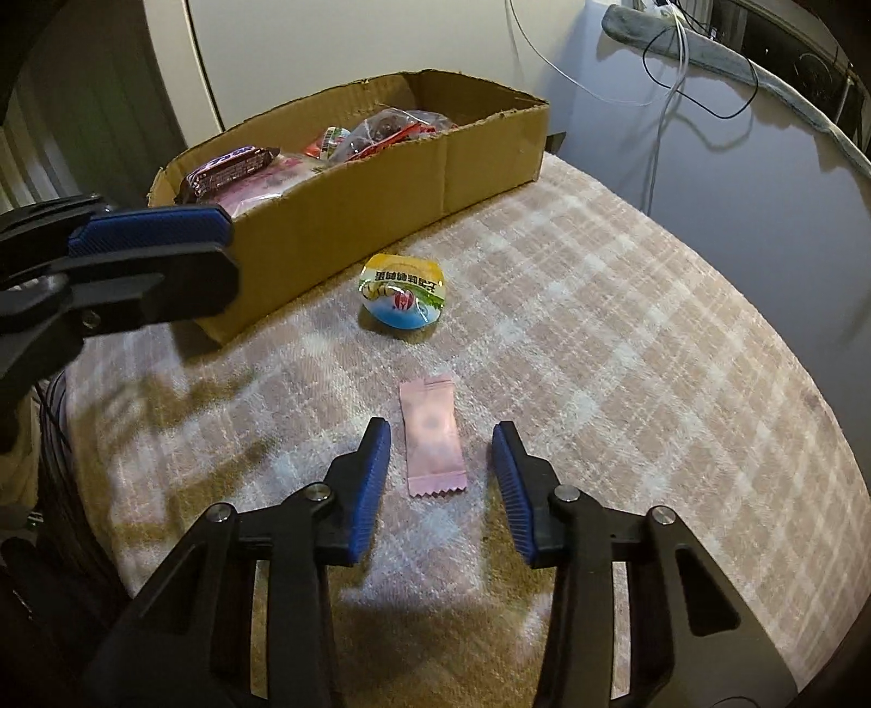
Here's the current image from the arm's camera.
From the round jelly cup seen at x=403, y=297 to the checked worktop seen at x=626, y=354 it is 112mm.
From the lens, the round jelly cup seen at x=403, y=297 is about 148mm away.
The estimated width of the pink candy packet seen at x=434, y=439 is 21mm.
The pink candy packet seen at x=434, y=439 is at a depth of 126mm.
